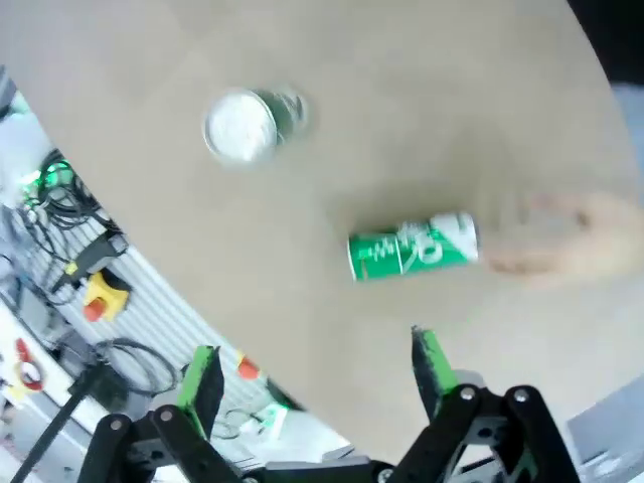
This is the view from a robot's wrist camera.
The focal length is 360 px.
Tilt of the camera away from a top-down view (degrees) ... 26°
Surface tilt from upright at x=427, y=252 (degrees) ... 76°
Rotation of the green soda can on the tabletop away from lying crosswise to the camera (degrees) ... 14°
